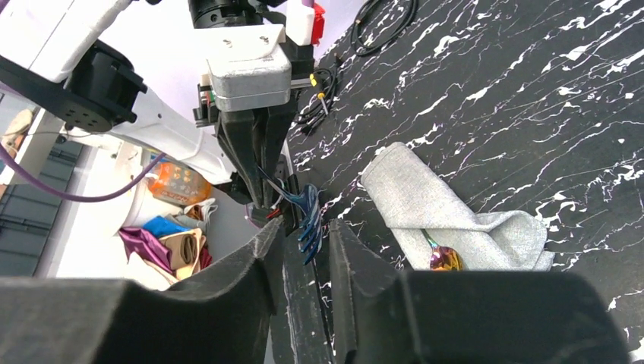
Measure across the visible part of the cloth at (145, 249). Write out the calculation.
True size ≈ 6.8 cm
Edges: (143, 258), (151, 233)
Size in pixels = sqrt((151 - 143)^2 + (258 - 233)^2) = 26 px
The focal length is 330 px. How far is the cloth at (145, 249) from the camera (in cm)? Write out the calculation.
Distance = focal length * true size / size in pixels = 330 * 6.8 / 26 = 86.3 cm
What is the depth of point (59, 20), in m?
0.281
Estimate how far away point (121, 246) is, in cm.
93.5
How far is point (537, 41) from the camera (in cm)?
40.8
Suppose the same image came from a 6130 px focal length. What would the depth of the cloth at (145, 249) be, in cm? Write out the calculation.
Distance = focal length * true size / size in pixels = 6130 * 6.8 / 26 = 1603.2 cm
